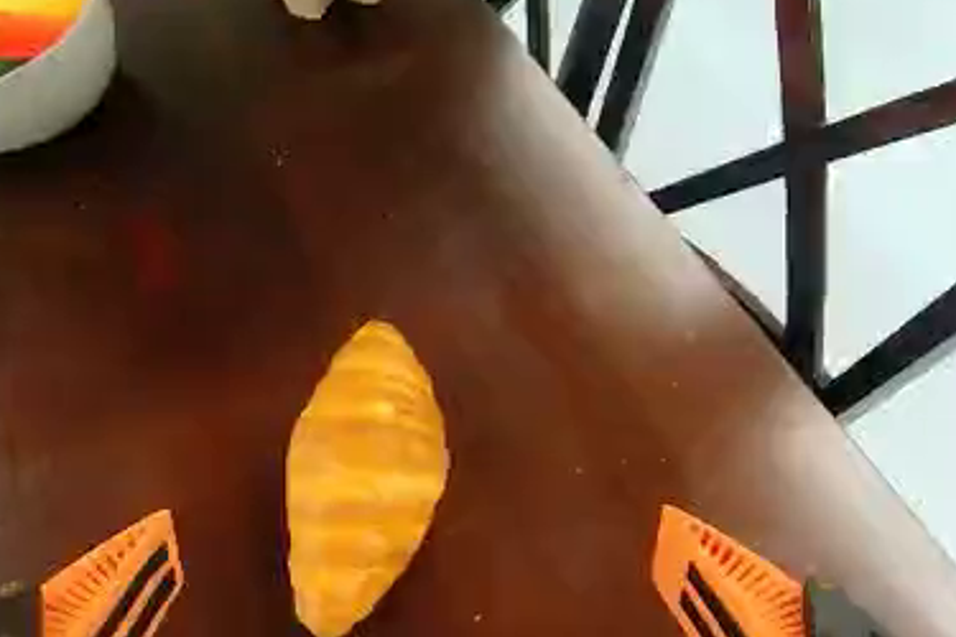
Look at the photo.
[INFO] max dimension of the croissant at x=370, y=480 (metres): 0.125
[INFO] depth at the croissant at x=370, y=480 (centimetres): 24.1
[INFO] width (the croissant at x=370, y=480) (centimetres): 6.6
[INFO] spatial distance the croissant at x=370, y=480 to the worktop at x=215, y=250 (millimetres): 192
